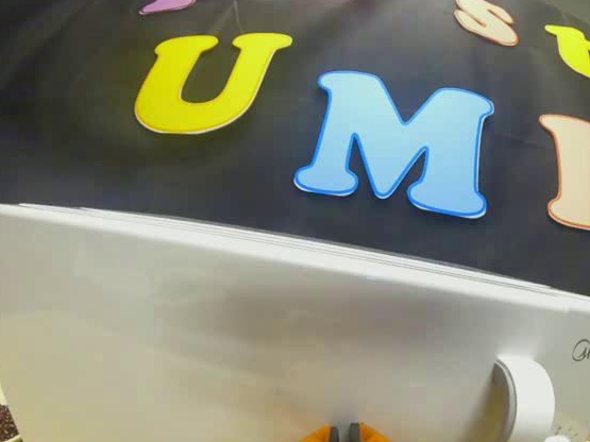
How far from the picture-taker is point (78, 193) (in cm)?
61.8

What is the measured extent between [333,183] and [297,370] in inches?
19.18

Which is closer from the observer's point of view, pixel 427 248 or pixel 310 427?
pixel 310 427

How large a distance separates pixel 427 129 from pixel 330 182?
0.709ft

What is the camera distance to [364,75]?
63.0 centimetres

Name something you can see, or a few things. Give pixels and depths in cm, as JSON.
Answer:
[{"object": "white microwave", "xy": [256, 362], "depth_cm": 12.3}, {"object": "curved white handle", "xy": [527, 413], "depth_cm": 8.6}]

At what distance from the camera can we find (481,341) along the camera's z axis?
0.376 feet

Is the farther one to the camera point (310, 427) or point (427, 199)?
point (427, 199)

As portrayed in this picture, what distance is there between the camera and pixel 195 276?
5.03 inches

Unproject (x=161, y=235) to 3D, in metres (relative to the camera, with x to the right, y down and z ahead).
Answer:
(-0.053, 0.004, 0.131)

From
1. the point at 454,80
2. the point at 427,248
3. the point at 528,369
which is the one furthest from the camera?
the point at 454,80

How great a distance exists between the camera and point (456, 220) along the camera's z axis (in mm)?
545

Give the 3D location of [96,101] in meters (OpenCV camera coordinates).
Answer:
(-0.456, -0.335, 0.657)

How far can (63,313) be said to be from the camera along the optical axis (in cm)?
13.5

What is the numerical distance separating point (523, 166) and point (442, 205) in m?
0.199

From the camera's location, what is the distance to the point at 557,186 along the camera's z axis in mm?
525

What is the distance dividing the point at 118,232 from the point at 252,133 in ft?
1.706

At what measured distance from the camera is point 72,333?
13.4 cm
